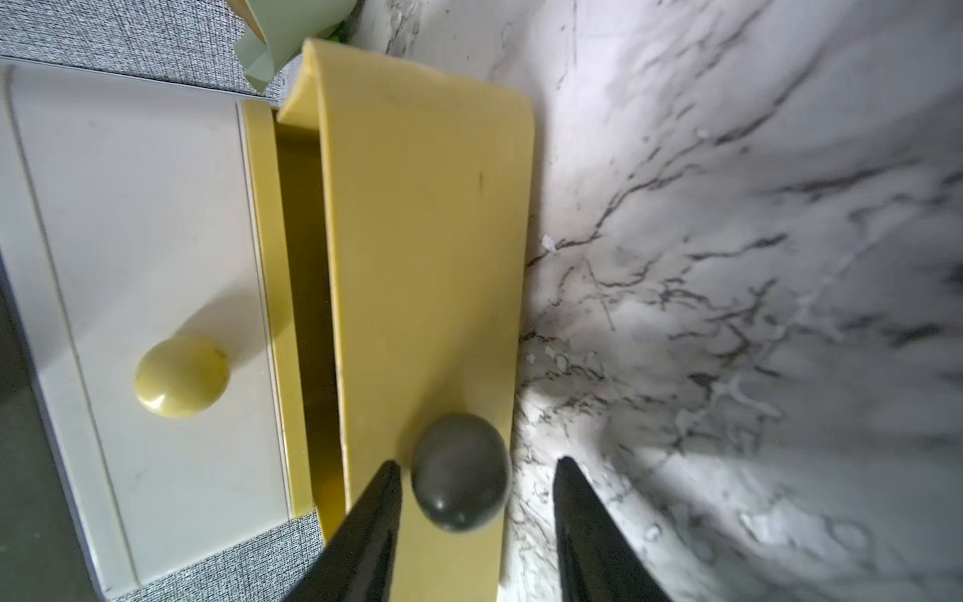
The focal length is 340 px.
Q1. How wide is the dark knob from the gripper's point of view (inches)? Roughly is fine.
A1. 1 in

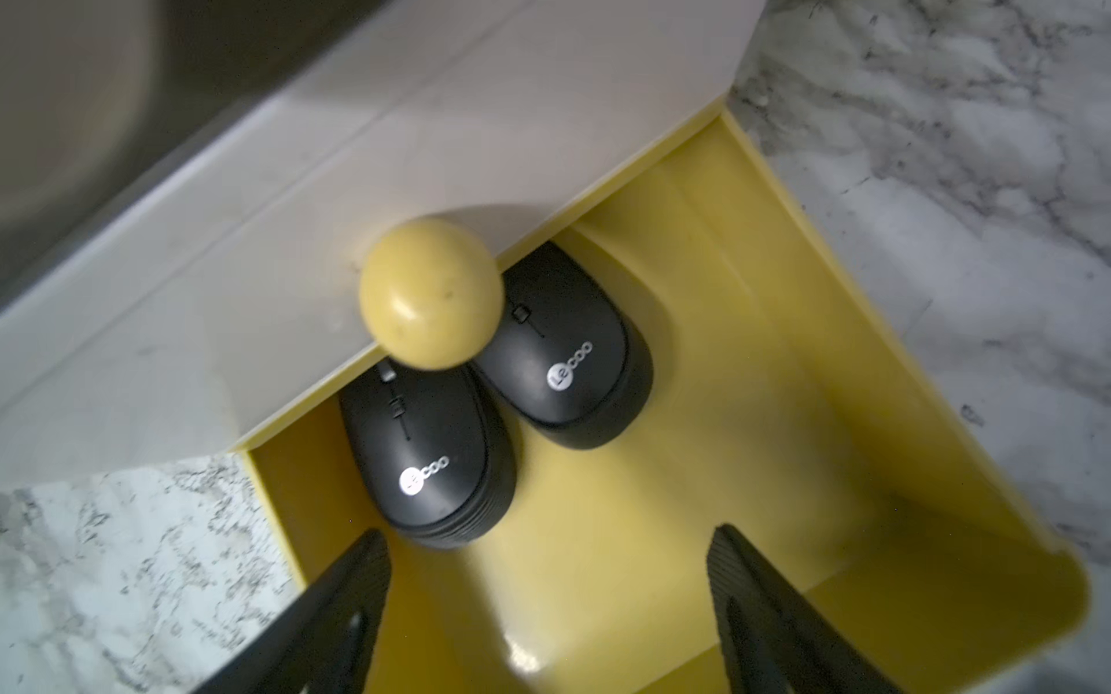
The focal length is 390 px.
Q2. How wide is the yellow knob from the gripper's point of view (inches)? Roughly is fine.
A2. 1 in

